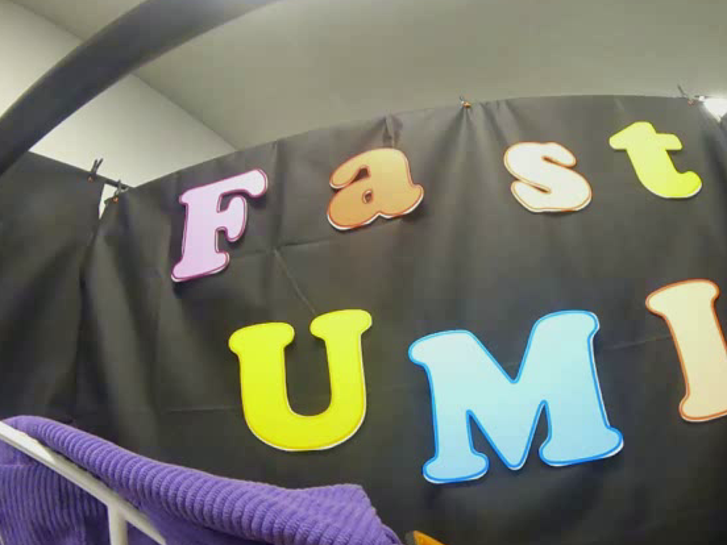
Prompt: Estimate the camera's range to pixel (x=480, y=51). Report lengths in m.
Response: 2.41 m

Prompt: Estimate the distance between the camera and the purple garment @ (x=208, y=508). Report lengths in m.
Response: 0.10 m

Prompt: Next, the distance between pixel (x=339, y=371) and the purple garment @ (x=208, y=508). Report lengths in m.
Response: 0.75 m

Prompt: Checking: how far is pixel (x=339, y=371) from my camera right now? Report lengths in m.
Response: 0.84 m

